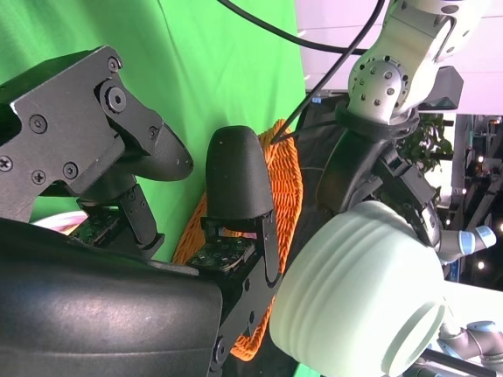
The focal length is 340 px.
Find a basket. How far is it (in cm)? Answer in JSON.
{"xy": [280, 188], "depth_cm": 55.7}
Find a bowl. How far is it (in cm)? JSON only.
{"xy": [355, 307], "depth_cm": 28.8}
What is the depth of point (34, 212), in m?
0.232
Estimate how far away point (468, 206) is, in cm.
496.4
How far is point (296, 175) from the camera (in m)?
0.544
